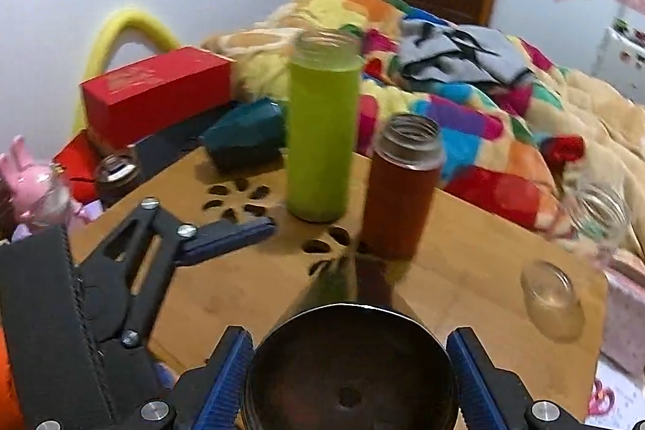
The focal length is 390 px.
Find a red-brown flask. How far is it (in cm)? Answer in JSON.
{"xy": [404, 188], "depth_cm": 30.3}
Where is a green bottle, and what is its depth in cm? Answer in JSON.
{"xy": [323, 131], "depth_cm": 31.6}
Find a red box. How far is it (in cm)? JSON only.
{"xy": [158, 94], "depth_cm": 58.3}
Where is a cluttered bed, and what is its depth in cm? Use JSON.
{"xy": [572, 125], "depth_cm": 69.1}
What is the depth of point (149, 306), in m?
0.16
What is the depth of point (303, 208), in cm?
37.8
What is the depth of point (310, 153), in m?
0.33
